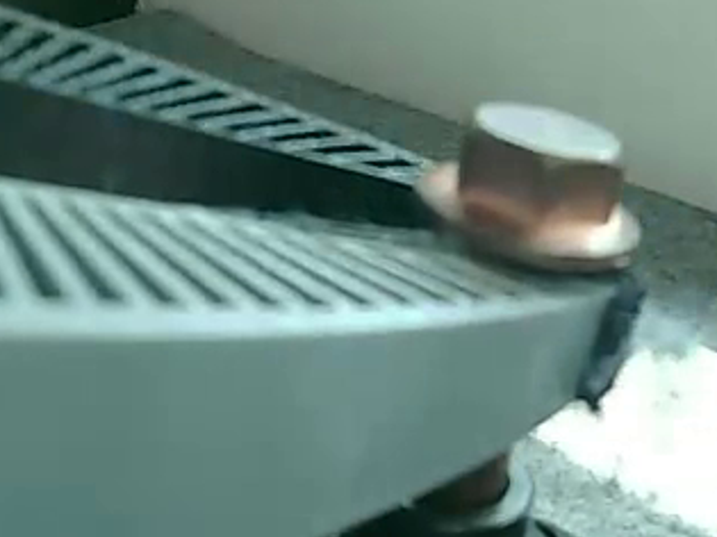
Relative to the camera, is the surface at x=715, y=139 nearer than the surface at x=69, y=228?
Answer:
Nope.
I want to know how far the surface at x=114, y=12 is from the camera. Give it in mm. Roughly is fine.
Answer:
784mm.
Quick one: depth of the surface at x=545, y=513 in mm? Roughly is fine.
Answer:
311mm.
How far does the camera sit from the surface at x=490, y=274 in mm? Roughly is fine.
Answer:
86mm.
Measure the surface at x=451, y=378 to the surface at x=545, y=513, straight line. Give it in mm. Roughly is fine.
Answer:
252mm.
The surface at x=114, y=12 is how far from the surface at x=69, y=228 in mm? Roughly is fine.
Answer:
756mm.
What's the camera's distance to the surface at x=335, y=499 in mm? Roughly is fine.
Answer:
67mm.
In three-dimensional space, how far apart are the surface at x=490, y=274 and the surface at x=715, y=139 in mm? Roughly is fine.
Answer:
445mm.
